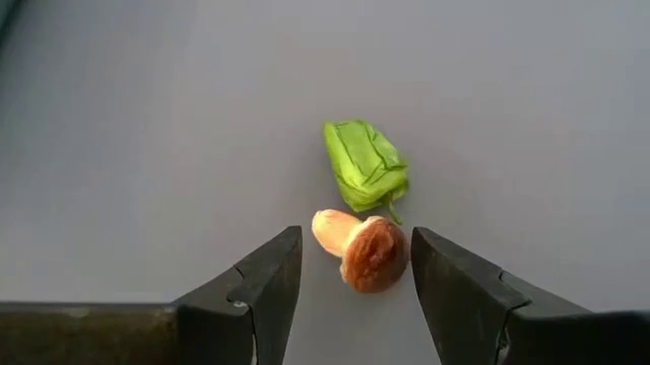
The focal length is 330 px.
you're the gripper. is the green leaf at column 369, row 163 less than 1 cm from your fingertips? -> No
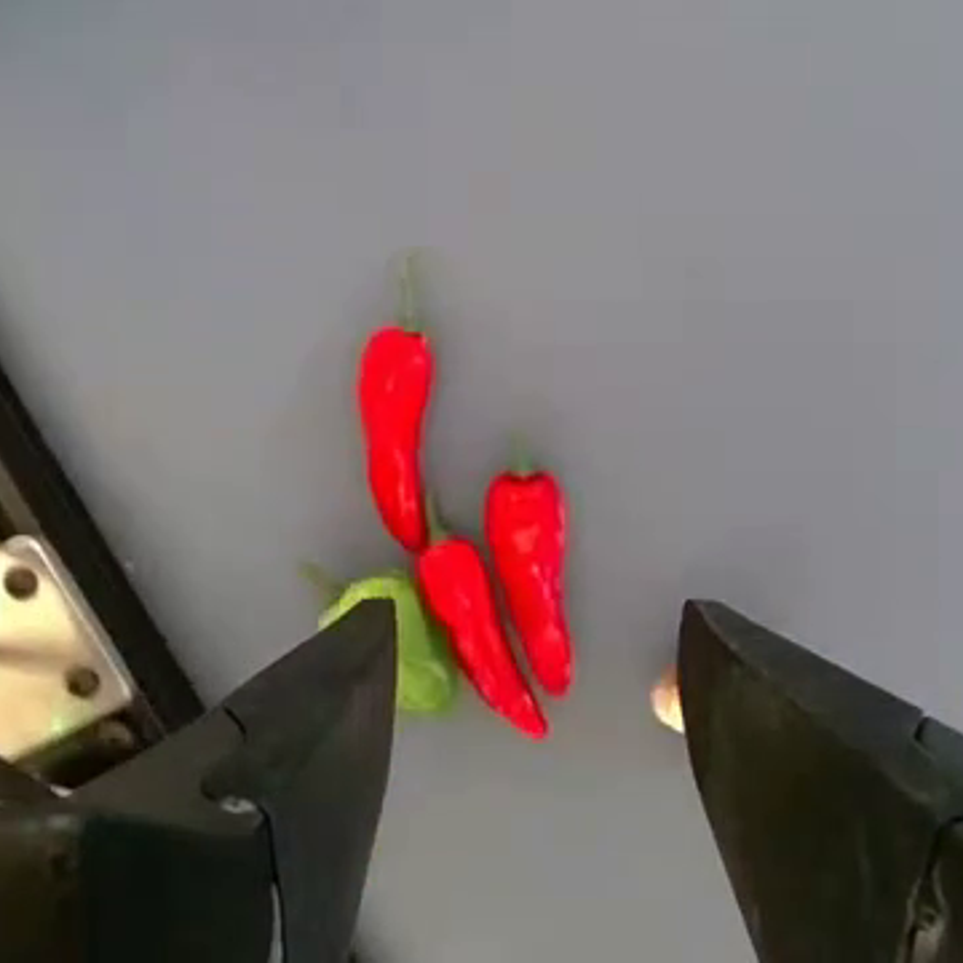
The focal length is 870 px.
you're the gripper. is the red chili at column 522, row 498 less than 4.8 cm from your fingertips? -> No
